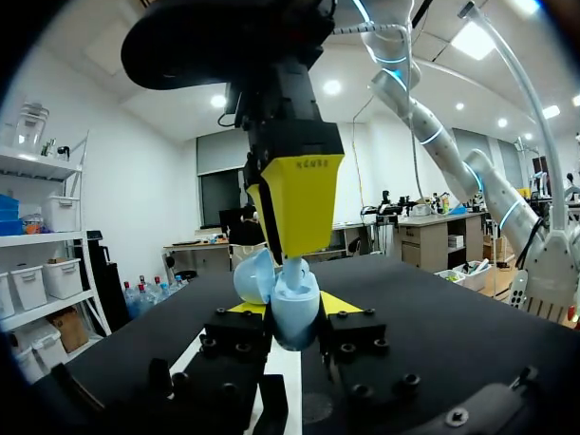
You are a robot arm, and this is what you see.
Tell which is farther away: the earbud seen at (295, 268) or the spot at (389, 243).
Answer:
The spot at (389, 243)
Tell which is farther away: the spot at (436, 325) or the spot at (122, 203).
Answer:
The spot at (122, 203)
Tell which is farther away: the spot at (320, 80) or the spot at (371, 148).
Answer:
The spot at (371, 148)
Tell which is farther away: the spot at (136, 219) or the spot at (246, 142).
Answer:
The spot at (246, 142)
